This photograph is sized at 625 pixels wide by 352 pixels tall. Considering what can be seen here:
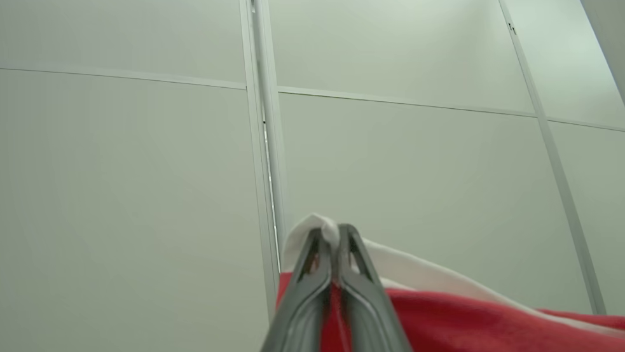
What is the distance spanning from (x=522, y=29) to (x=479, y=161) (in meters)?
0.607

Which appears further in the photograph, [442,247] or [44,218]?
[442,247]

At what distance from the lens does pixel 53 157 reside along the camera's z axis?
2.017ft

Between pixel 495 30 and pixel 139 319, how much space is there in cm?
132.0

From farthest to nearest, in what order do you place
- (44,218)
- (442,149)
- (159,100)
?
(442,149)
(159,100)
(44,218)

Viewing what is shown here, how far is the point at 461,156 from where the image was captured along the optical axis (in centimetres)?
87.4

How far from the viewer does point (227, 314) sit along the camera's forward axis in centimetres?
60.6

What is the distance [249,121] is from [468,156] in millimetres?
617

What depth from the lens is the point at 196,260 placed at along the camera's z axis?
62.5cm

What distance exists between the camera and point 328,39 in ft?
2.820

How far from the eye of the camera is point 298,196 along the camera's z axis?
2.344ft

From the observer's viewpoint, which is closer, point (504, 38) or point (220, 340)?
point (220, 340)

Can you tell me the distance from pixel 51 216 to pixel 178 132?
275mm

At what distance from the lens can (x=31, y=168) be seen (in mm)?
598

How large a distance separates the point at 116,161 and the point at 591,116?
4.902 feet

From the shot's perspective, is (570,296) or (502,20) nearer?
(570,296)

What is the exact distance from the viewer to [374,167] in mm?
789

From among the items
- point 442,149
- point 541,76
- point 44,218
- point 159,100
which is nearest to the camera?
point 44,218

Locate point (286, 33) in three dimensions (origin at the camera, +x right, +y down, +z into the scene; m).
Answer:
(-0.062, -0.355, 0.829)

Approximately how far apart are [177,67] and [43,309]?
1.744ft

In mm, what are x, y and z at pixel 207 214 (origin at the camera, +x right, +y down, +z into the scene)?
(-215, 82, 659)

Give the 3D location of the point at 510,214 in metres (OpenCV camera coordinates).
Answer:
(0.583, 0.110, 0.857)

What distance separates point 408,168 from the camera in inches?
32.09
